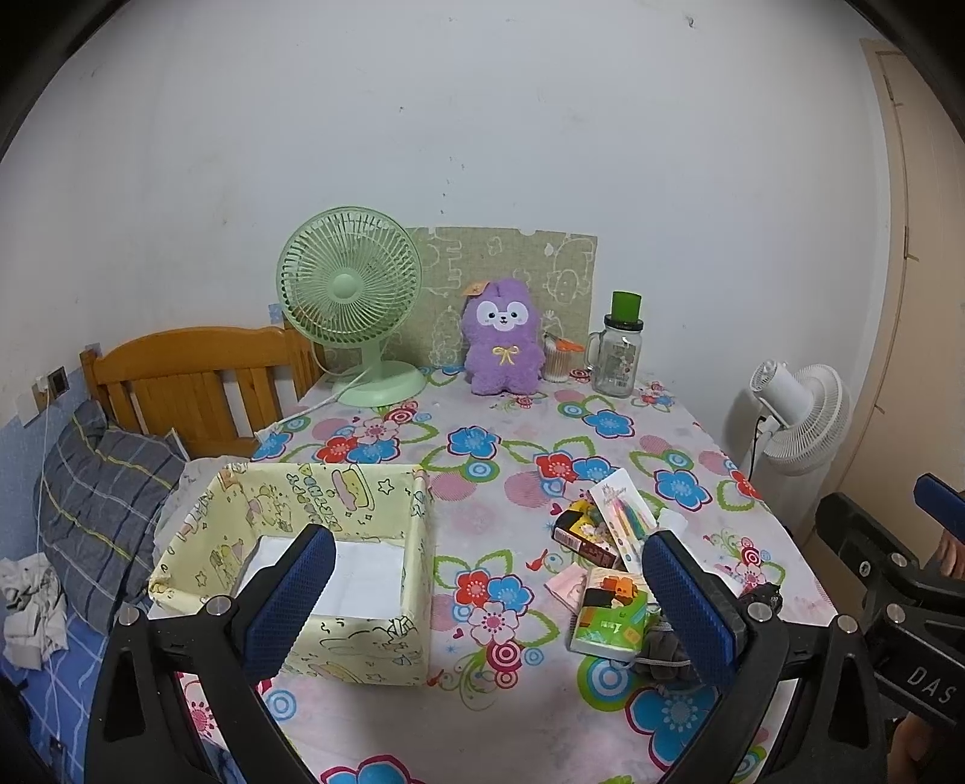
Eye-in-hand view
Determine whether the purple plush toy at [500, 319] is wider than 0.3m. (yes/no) No
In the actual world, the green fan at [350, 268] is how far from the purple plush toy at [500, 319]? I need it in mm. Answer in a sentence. The segment joining the green fan at [350, 268] and the purple plush toy at [500, 319] has a length of 277mm.
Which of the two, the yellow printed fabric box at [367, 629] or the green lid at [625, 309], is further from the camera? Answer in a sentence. In terms of distance to the camera, between the yellow printed fabric box at [367, 629] and the green lid at [625, 309] the larger belongs to the green lid.
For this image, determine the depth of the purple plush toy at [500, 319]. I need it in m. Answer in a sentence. The depth of the purple plush toy at [500, 319] is 0.630m.
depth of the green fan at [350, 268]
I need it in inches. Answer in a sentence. The green fan at [350, 268] appears at a camera distance of 17.9in.
